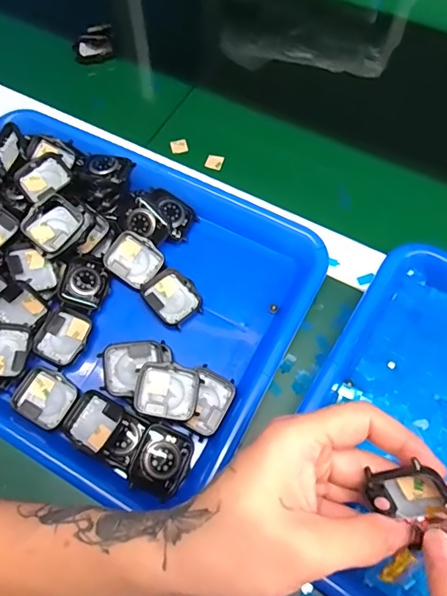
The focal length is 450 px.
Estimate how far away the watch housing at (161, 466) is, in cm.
30.8
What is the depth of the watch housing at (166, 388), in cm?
32.1
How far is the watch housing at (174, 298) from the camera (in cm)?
36.3
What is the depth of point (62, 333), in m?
0.348
